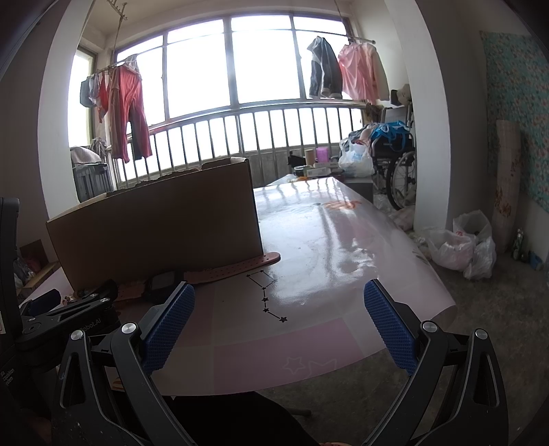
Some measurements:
Input: What's the camera's distance to pixel <327, 300>, in m?
Output: approx. 0.16 meters
Input: Verify: pixel <355, 250> has smaller depth from the camera than pixel <362, 234>.
Output: yep
Input: Which is nearest the camera out of pixel <104, 272> and pixel <196, 352>?
Output: pixel <196, 352>
Input: Tell me the distance from the viewpoint to pixel <209, 313>. Answer in m.
Output: approx. 0.16 meters
Input: What's the depth of pixel <406, 121> in this frame, in m?
Output: approx. 1.39 meters
Input: Distance, pixel <209, 313> to pixel <362, 234>, in m?
Output: approx. 0.21 meters
Input: Based on this photo, what's the distance between pixel <327, 300> and pixel <196, 352>, in m?
Output: approx. 0.11 meters
